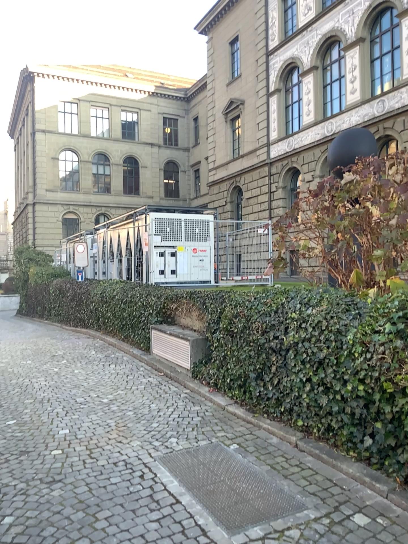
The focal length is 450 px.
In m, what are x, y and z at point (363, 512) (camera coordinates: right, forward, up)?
(1.05, 2.96, -1.62)

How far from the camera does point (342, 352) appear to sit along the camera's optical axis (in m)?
3.76

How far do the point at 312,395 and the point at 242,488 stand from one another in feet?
3.78

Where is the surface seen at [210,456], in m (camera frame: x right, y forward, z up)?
(0.06, 3.84, -1.63)

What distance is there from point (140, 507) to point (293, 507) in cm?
104

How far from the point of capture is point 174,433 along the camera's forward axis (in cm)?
440

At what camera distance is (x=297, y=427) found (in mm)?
4266

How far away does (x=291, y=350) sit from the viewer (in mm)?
4445

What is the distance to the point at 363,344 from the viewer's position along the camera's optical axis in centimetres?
356

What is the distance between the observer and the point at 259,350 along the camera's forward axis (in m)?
4.93

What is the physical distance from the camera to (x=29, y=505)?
10.3ft

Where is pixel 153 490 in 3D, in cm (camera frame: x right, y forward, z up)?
(-37, 333, -166)

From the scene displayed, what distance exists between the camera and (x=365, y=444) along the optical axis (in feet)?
11.6

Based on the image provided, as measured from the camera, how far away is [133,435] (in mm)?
4367
